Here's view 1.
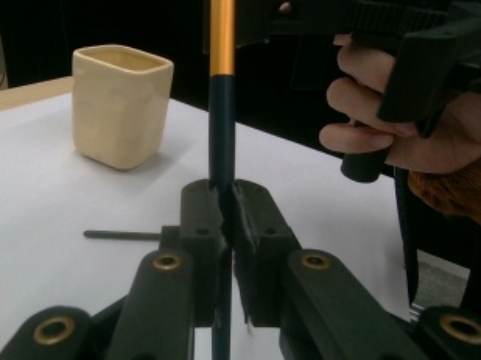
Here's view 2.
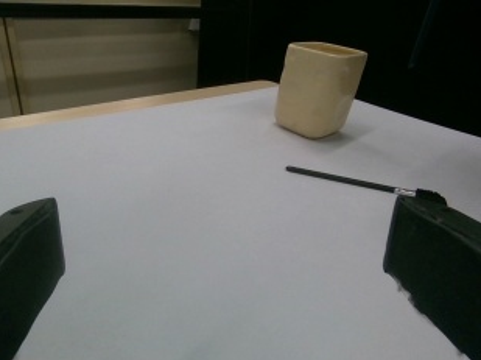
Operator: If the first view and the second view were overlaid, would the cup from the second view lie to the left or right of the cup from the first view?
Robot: Right.
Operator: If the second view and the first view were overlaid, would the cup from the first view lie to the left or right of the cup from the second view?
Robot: Left.
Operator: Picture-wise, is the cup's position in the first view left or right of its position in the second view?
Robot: Left.
